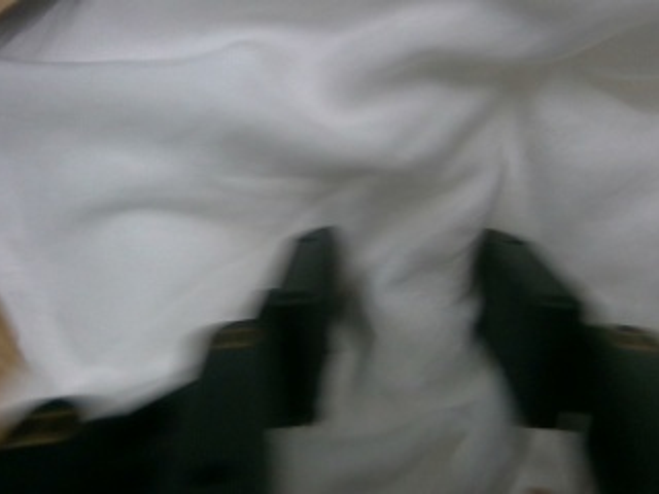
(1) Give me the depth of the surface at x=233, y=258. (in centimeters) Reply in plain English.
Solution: Somewhere near 12 centimetres.
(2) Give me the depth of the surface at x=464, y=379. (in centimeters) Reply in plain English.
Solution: Somewhere near 10 centimetres.
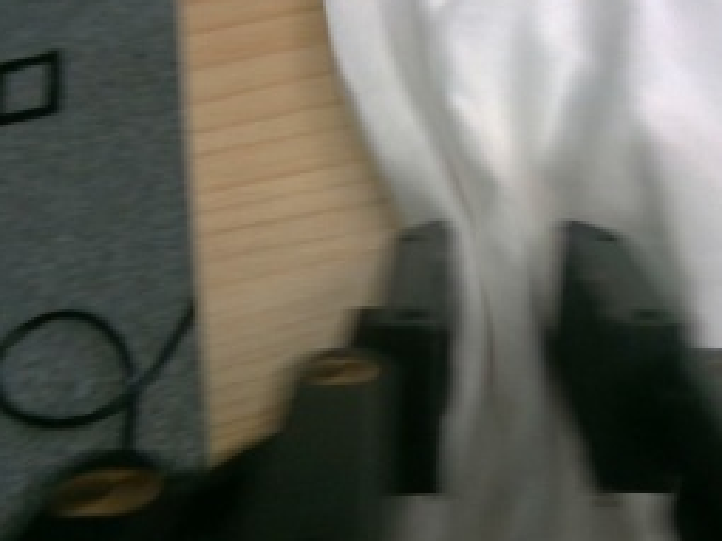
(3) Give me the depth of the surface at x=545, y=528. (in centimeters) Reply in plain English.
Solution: Somewhere near 9 centimetres.
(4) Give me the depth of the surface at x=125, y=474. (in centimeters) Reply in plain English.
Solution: Somewhere near 6 centimetres.
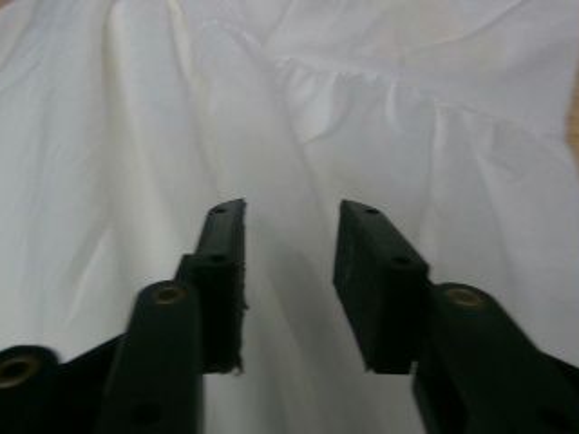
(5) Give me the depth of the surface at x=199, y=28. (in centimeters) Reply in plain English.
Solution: Somewhere near 22 centimetres.
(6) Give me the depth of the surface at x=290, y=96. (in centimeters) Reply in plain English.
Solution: Somewhere near 20 centimetres.
